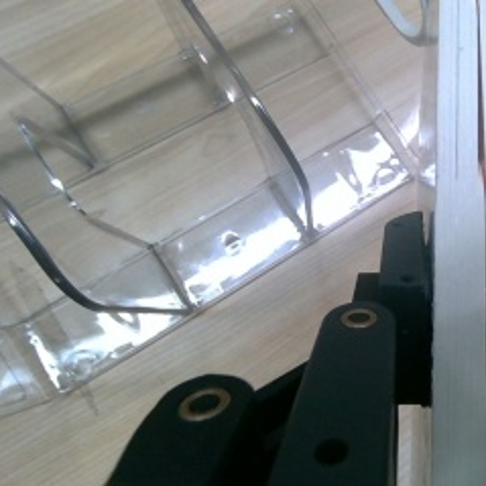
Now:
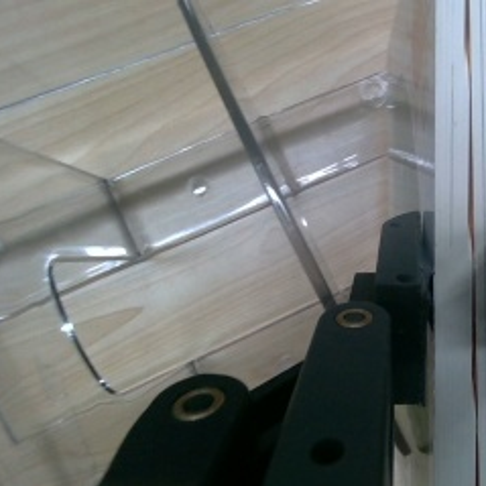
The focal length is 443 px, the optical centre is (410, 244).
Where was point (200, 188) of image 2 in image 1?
[142, 109]
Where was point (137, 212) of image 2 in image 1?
[92, 132]
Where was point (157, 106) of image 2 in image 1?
[100, 47]
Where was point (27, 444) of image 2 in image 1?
[12, 335]
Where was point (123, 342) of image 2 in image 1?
[90, 241]
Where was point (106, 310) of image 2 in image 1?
[72, 215]
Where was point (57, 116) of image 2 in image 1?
[12, 62]
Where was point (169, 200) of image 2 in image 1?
[119, 120]
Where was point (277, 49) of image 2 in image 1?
out of view
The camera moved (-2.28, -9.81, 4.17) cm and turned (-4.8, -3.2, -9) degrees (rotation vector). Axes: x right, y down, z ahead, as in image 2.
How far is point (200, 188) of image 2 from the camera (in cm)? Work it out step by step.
Same point in image 1: (142, 109)
Lens distortion: small
Corrected for the turn = (142, 109) rotated by (4.8, 3.2, 9) degrees = (194, 33)
Parallax in y = 33 - 188 = -155 px
Pixels from centre = 33 - 244 = -211 px
Depth = (focal length × move down - pixels from centre × move ahead) / parallax = (443 × (-9.81) - (-211) × 4.17) / (-155) = (-4345.83 - (-879.87)) / (-155) = -3465.96 / (-155) = 22.4 cm
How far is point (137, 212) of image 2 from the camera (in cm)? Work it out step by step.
Same point in image 1: (92, 132)
Lens distortion: small
Corrected for the turn = (92, 132) rotated by (4.8, 3.2, 9) degrees = (143, 50)
Parallax in y = 50 - 212 = -162 px
Pixels from centre = 50 - 244 = -194 px
Depth = (focal length × move down - pixels from centre × move ahead) / parallax = (443 × (-9.81) - (-194) × 4.17) / (-162) = (-4345.83 - (-808.98)) / (-162) = -3536.85 / (-162) = 21.8 cm
